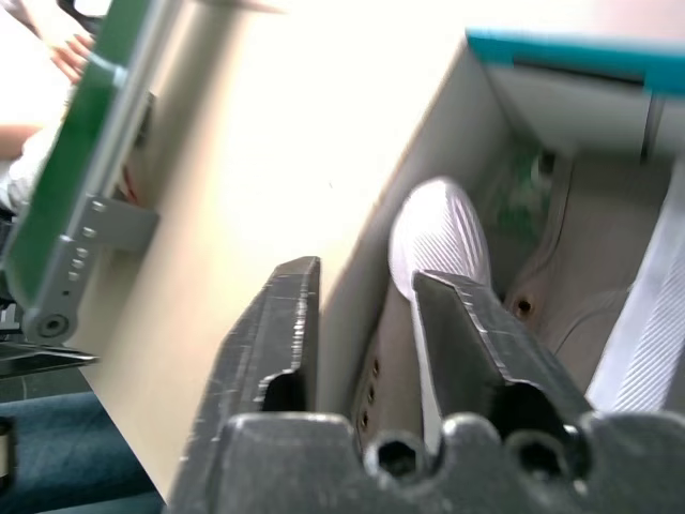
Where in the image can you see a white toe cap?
[440, 242]

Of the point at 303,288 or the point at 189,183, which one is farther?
the point at 189,183

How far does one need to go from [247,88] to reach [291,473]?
353mm

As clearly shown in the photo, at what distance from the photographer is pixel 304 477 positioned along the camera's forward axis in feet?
0.147

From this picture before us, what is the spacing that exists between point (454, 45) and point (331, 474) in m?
0.181

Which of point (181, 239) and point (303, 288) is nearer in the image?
point (303, 288)

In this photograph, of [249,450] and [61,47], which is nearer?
[249,450]

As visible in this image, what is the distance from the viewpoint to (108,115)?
0.310 meters

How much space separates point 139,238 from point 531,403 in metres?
0.362

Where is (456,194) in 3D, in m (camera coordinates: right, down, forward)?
(0.051, -0.027, 0.181)

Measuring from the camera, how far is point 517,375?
0.061m

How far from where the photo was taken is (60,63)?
76.4 cm

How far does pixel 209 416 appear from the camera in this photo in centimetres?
5.6

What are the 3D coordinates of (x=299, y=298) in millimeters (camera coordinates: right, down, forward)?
(-7, 7, 73)

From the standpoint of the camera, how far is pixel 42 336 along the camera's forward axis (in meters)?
0.317

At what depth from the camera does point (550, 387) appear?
5.9 cm

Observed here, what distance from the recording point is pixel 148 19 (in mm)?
306

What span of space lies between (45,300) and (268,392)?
32.9 centimetres
